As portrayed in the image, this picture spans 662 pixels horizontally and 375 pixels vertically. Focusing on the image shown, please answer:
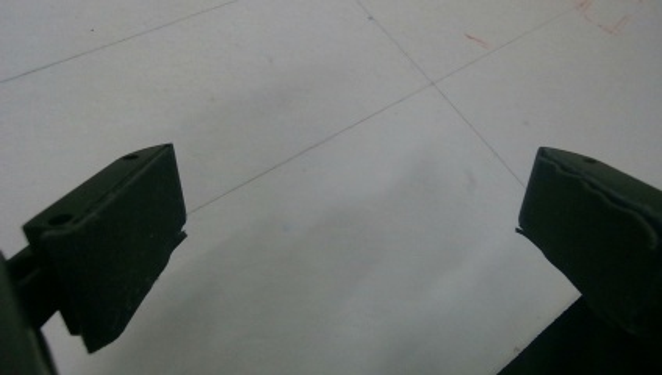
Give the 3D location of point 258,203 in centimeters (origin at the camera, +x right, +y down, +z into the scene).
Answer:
(-2.6, 0.6, 12.5)

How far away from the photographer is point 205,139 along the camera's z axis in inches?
5.26

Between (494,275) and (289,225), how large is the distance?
7.8 cm

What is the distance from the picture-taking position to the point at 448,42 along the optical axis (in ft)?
0.567

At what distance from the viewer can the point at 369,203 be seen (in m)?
0.131

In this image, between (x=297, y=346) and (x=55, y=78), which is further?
(x=55, y=78)

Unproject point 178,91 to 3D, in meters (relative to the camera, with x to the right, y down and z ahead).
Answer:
(-0.063, -0.040, 0.142)

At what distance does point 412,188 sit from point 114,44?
143mm

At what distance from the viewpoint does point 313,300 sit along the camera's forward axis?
11.4cm

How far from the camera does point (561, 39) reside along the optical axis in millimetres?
184

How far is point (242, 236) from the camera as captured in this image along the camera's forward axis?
0.120 meters

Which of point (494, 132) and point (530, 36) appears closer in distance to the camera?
point (494, 132)

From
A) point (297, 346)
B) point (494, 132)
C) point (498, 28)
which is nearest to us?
point (297, 346)

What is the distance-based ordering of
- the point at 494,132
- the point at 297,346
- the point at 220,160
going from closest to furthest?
the point at 297,346
the point at 220,160
the point at 494,132

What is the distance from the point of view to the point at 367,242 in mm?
125

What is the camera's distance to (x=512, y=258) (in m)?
0.129

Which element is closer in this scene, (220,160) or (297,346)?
(297,346)

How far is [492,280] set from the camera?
0.125m

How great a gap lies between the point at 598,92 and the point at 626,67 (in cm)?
3.0

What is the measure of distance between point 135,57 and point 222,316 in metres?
0.116

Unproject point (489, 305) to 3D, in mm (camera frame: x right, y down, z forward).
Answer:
(58, 43, 121)

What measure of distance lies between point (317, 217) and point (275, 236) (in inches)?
0.67

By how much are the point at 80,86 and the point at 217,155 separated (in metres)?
0.065
